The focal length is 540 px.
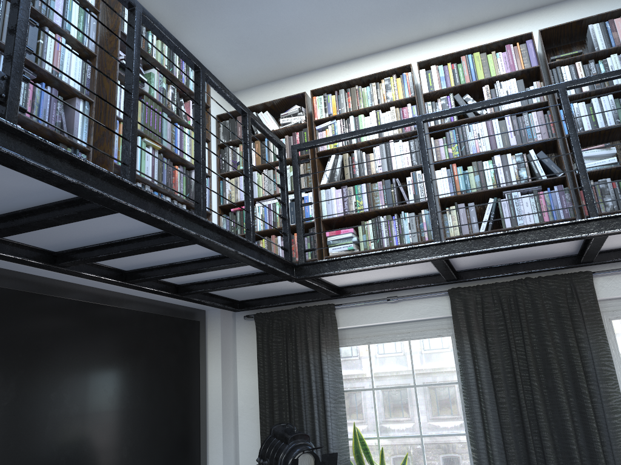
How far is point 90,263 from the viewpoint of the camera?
2.94m

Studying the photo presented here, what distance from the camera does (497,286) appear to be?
3.73 metres

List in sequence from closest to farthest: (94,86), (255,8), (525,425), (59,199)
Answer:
(59,199) < (94,86) < (525,425) < (255,8)

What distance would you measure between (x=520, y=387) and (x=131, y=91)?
2958 mm

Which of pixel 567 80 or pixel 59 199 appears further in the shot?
pixel 567 80

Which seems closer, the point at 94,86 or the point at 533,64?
the point at 94,86

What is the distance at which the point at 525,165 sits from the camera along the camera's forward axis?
3.72 metres

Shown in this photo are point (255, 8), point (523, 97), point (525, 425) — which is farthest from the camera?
point (255, 8)

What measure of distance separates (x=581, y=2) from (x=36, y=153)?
4164 millimetres

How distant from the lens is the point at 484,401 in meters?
3.53

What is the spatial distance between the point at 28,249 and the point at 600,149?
3494 mm

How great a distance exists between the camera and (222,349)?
4196mm

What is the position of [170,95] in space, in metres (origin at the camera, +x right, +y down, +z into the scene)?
(-0.95, -0.78, 3.63)

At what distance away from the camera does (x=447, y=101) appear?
160 inches

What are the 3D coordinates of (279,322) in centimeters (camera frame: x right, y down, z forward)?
(-24, 88, 423)

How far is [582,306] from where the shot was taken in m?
3.50

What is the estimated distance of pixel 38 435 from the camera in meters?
2.64

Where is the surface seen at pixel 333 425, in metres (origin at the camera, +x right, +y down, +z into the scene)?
(0.16, 1.54, 3.84)

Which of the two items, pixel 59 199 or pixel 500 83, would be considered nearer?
pixel 59 199

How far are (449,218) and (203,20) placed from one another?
2.40 m

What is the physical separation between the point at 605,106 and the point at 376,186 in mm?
1651

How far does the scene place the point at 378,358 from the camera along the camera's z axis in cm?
412

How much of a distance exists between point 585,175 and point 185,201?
7.89ft
